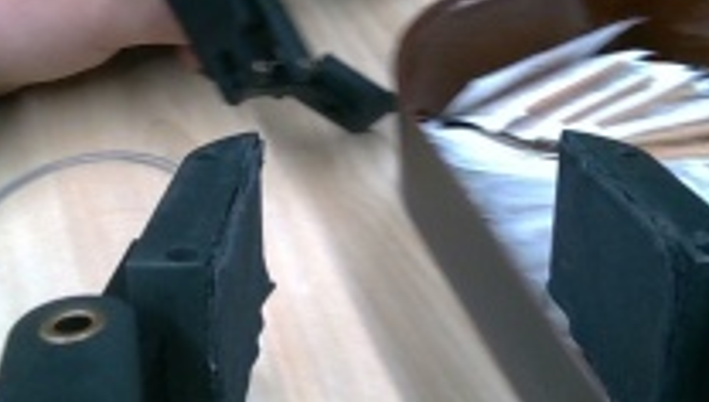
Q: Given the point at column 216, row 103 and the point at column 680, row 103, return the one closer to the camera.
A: The point at column 680, row 103, I think.
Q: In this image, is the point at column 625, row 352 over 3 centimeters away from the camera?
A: Yep
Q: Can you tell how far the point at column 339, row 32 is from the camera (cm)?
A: About 33.6 centimeters.
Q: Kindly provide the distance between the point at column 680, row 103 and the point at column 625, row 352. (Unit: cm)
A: It's about 19.5 centimeters.
